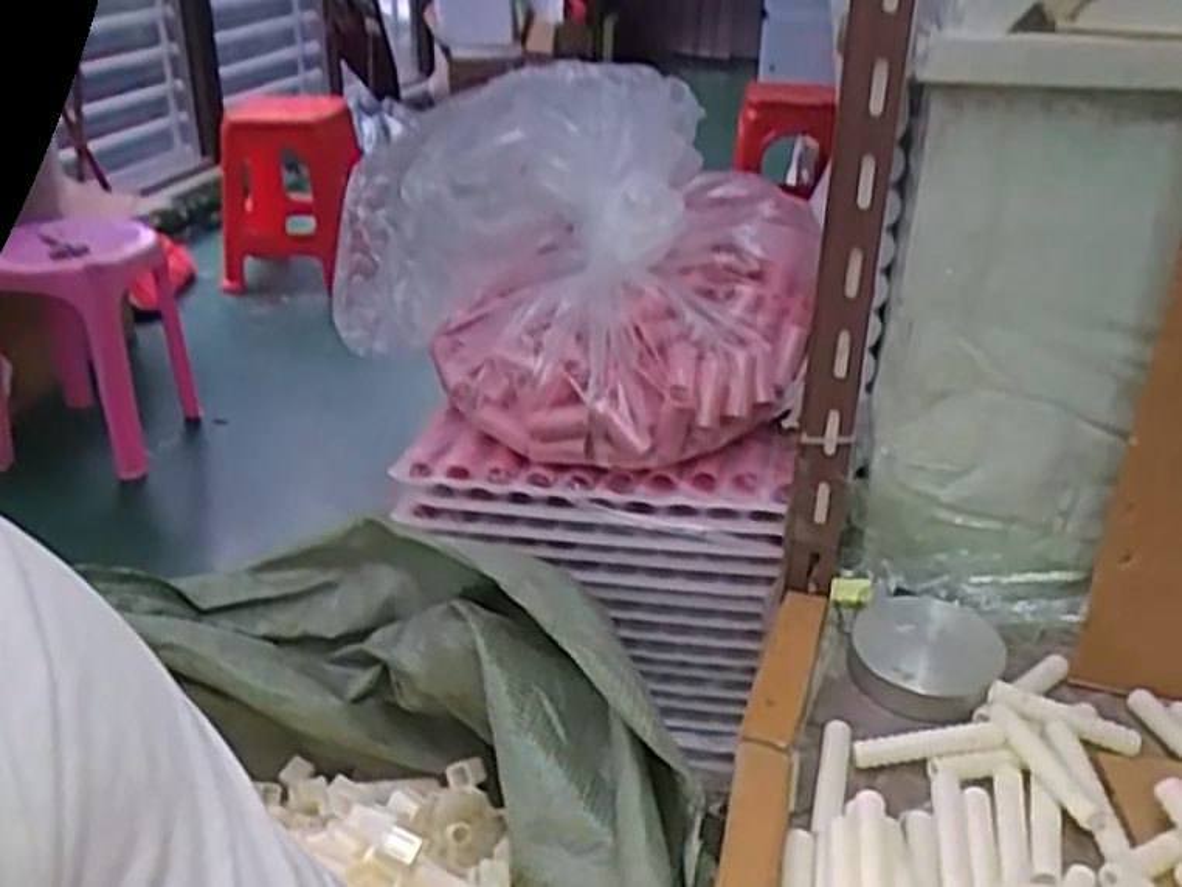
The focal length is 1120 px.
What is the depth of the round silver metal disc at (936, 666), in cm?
66.3
